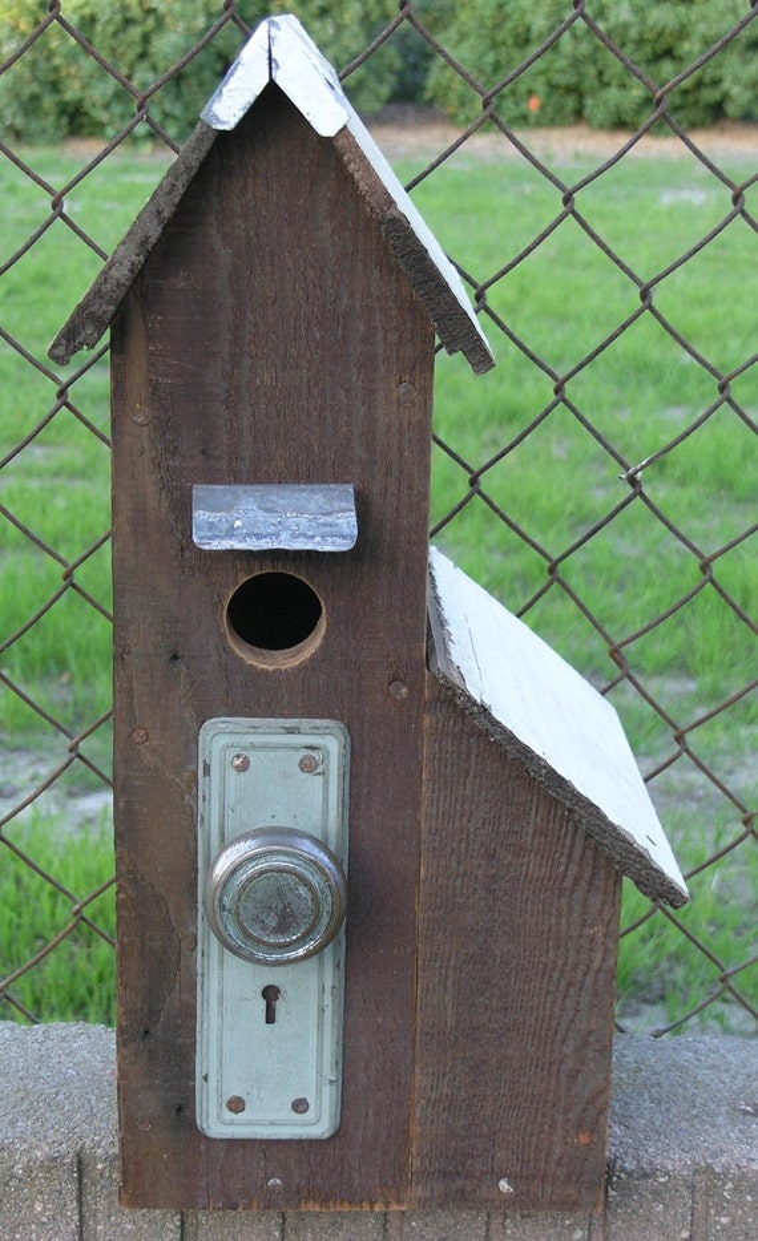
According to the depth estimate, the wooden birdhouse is 95.8 cm from the camera.
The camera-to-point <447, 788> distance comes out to 97.4 cm.
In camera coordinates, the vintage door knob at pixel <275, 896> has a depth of 95.1 cm.
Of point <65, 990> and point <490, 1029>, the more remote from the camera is point <65, 990>.
